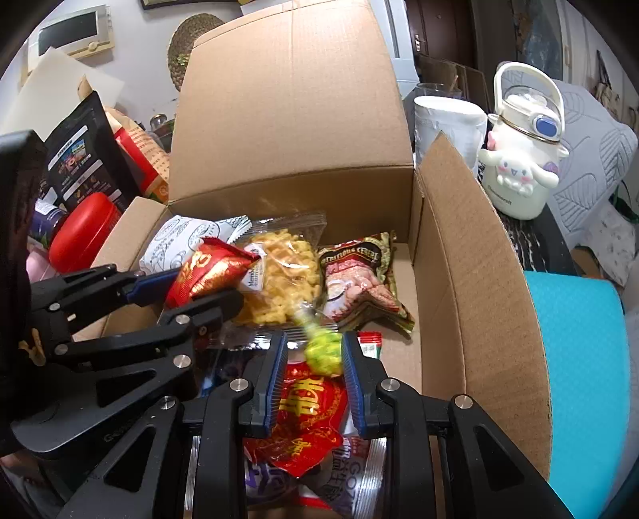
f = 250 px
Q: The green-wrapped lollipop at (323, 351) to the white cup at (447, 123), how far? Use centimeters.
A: 23.3 centimeters
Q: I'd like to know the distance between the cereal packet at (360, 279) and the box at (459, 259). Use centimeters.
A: 7.2 centimeters
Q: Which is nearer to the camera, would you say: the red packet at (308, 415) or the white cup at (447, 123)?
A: the red packet
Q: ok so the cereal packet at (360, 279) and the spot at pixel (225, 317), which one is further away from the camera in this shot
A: the cereal packet at (360, 279)
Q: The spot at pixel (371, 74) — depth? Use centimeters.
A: 15.2 centimeters
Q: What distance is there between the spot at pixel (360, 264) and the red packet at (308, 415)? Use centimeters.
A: 10.4 centimeters
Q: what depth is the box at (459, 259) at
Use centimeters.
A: 9.9 centimeters
